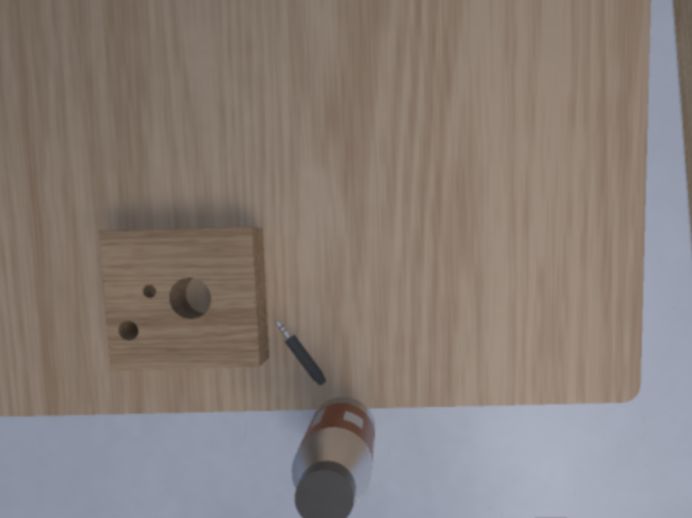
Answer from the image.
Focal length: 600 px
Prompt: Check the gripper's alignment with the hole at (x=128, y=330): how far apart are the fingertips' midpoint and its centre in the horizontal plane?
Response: 150 mm

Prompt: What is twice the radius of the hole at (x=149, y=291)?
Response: 8 mm

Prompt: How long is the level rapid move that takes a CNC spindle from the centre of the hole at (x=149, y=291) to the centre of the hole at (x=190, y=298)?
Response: 25 mm

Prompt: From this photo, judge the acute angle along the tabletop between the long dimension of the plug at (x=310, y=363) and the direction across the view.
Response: 54 degrees

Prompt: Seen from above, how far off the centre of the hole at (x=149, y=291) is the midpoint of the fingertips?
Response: 138 mm

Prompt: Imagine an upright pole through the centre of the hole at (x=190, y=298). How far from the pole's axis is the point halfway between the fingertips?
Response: 113 mm

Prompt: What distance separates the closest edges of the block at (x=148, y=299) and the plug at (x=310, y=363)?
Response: 6 mm

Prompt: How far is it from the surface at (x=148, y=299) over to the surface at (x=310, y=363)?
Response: 109 mm

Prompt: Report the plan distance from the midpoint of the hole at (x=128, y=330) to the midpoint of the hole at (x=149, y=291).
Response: 28 mm

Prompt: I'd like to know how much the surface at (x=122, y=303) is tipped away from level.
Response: 0 degrees

